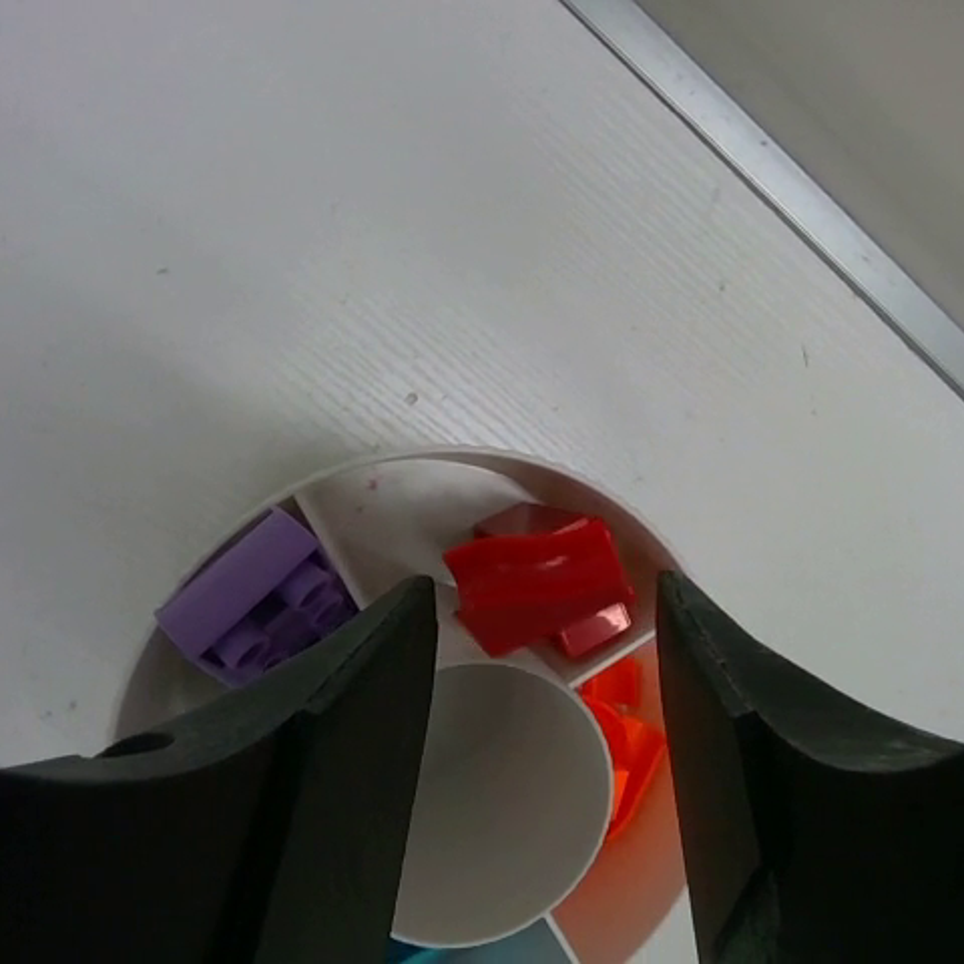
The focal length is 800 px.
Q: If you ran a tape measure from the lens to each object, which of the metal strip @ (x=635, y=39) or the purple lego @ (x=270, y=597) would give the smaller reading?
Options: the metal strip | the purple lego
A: the purple lego
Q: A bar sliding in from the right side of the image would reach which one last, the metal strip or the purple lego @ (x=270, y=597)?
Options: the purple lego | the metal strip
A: the purple lego
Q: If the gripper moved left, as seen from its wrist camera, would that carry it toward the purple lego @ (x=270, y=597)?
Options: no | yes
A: yes
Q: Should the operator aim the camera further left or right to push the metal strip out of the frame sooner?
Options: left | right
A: left
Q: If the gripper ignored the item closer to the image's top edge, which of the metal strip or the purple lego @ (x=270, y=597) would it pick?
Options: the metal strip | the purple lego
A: the purple lego
